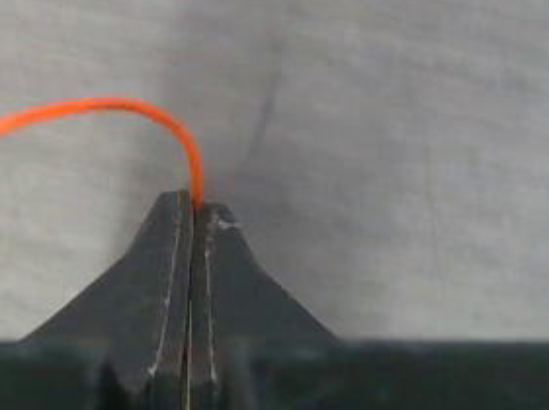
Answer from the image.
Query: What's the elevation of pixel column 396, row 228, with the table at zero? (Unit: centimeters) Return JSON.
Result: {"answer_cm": 0.0}
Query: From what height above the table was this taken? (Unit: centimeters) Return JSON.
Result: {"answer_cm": 15.1}
